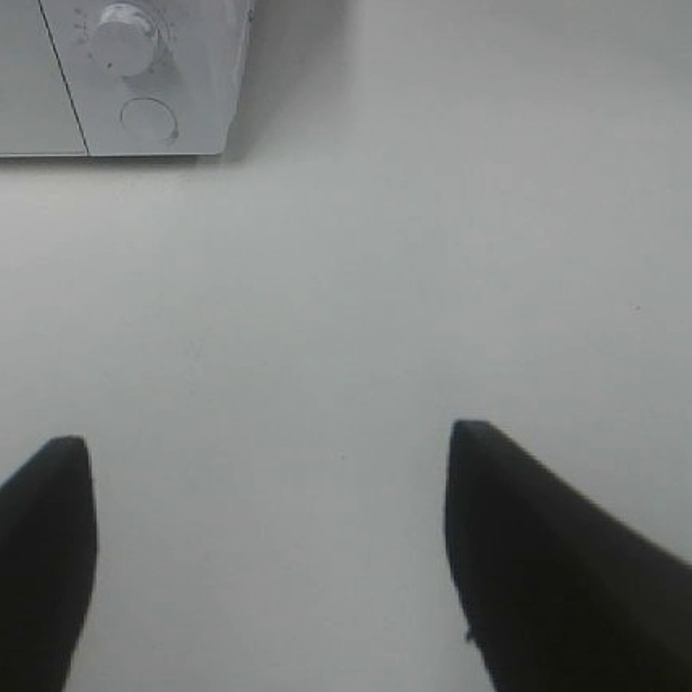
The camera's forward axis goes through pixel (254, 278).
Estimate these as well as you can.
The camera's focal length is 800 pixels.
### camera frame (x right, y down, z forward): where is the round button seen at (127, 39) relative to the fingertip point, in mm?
(-69, -160, 317)

